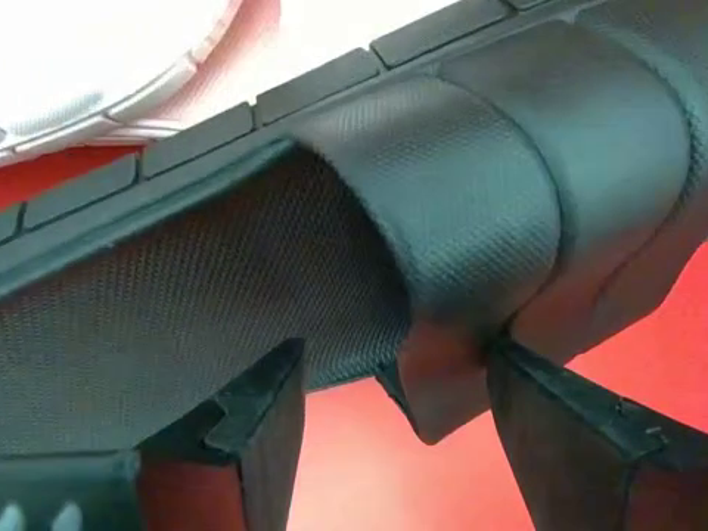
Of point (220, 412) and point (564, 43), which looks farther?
point (564, 43)

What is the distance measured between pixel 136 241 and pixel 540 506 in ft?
0.30

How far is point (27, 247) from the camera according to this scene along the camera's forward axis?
9.7 centimetres

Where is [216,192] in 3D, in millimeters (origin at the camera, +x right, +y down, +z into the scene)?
(-28, -15, 97)

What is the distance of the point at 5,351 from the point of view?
0.10m

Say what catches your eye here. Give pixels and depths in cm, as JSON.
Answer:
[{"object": "ribbed black strap", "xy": [496, 192], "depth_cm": 8.3}]

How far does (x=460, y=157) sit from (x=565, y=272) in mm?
33

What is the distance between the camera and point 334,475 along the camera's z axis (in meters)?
0.15

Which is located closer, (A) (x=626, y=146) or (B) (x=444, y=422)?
(A) (x=626, y=146)

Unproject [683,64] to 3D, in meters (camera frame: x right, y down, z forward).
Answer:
(0.063, -0.039, 0.091)

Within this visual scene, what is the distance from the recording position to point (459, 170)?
8.3 centimetres

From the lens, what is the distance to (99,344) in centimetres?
11.2

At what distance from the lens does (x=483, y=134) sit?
0.278 ft

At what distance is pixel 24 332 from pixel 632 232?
0.13 meters

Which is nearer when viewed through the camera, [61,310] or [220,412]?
[220,412]

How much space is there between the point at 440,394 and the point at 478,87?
0.216 feet

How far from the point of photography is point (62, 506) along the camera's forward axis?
0.04 metres

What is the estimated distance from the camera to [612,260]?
100mm
